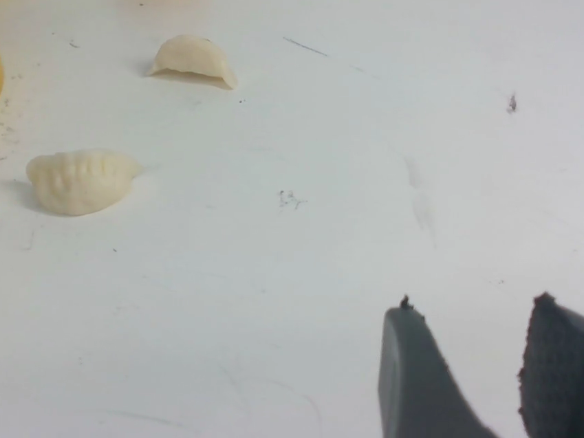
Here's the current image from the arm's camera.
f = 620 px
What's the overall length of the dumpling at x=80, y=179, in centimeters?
5.2 cm.
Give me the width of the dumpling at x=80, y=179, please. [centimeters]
3.2 cm.
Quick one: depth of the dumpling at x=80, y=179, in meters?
0.309 m.
